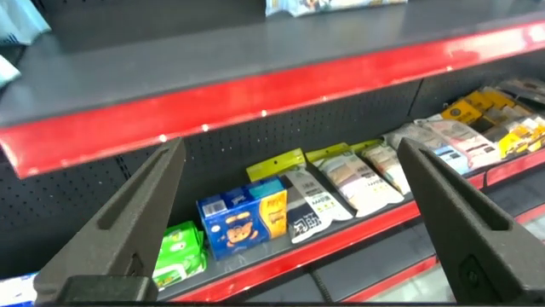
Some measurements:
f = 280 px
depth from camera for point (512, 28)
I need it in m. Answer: The camera is 0.382 metres from point (512, 28).
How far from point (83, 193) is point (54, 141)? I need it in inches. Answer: About 17.3 inches apart.
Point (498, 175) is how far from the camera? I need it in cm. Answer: About 76.7 centimetres.
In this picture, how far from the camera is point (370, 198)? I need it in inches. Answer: About 25.8 inches.
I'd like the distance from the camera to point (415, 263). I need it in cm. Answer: About 97.8 centimetres.
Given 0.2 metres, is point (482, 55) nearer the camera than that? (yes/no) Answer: no
